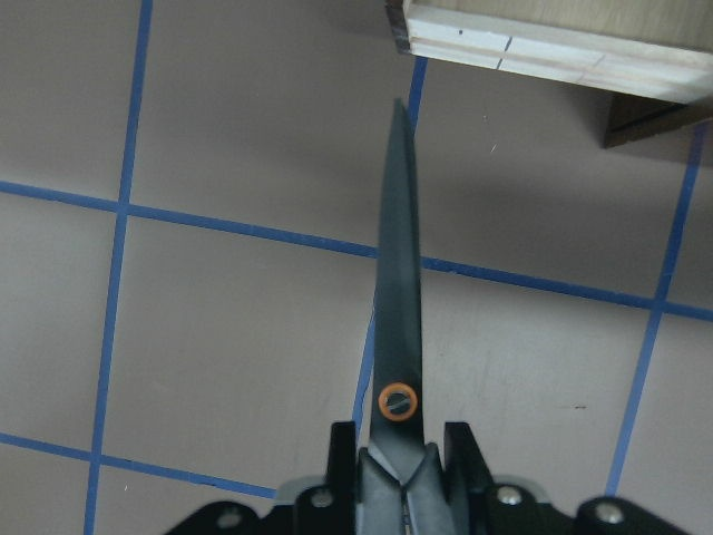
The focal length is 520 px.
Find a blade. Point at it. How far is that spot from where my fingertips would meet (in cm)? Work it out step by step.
Where the fingertips would meet: pixel (399, 454), depth ~ 16.0 cm
Blade: pixel (397, 448), depth ~ 14.6 cm
Ahead = object depth - fingertip depth = 14.6 - 16.0 = -1.4 cm
Right of the fingertips ~ -0.2 cm
Down from the fingertips ~ -0.7 cm
Distance = sqrt(ahead**2 + right**2 + down**2) = sqrt((-1.4)**2 + (-0.2)**2 + (-0.7)**2) = 1.6 cm
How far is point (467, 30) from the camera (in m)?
0.275
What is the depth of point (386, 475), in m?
0.145
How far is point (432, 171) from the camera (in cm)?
44.3
